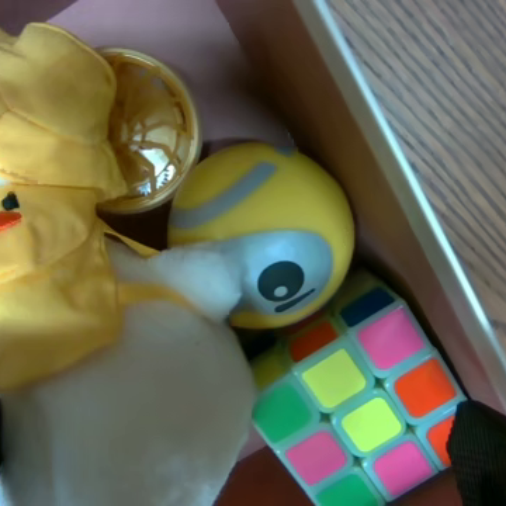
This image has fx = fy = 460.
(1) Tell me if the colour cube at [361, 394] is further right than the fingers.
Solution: yes
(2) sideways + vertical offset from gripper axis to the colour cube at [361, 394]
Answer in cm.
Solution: To center the colour cube at [361, 394] on the tool axis, the gripper moves 4 cm to the right and 2 cm down.
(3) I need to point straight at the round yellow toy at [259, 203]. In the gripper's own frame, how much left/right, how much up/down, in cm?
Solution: It's 1 cm to the right and 3 cm up in the gripper's frame.
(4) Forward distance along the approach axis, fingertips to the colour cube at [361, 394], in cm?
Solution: Approximately 3 cm.
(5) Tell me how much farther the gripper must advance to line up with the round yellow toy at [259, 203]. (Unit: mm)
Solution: It's 45 mm.
